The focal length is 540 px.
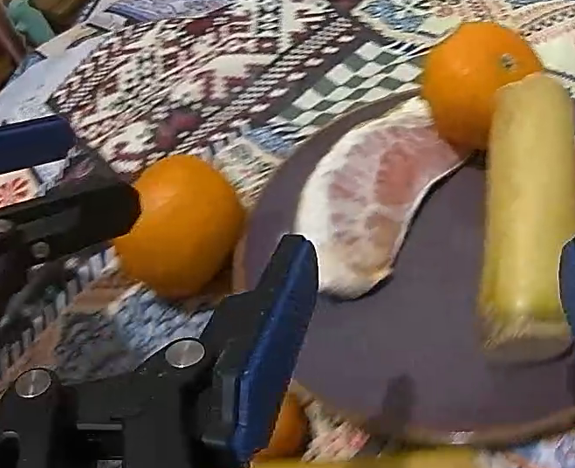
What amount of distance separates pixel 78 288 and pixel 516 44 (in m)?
0.26

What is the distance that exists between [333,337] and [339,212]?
0.176ft

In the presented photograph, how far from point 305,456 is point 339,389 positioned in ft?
0.12

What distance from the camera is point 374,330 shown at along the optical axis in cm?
21.3

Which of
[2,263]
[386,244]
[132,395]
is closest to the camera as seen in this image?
[132,395]

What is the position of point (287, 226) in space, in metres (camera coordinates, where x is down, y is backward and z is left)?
(-0.003, -0.251, 0.000)

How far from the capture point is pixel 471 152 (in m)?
0.25

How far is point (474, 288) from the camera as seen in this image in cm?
21.2

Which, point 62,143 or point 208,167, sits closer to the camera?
point 62,143

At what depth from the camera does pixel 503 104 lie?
0.640 ft

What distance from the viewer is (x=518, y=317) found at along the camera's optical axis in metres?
0.16

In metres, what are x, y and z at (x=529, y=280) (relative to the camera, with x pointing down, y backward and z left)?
(0.017, -0.161, -0.076)

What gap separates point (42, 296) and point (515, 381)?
0.794ft

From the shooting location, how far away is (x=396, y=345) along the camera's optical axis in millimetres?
206

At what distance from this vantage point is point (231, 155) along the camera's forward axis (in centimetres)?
29.9

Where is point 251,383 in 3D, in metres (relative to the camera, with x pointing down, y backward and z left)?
(0.022, -0.079, 0.006)

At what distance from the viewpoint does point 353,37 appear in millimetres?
345

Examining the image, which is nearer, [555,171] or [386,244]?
[555,171]

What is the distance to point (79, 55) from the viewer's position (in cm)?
44.9

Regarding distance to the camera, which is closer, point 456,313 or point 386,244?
point 456,313

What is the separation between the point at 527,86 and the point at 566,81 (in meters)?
0.10

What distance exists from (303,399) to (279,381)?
13.0cm

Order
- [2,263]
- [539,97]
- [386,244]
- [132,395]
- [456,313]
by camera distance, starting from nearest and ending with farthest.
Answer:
[132,395] < [2,263] < [539,97] < [456,313] < [386,244]
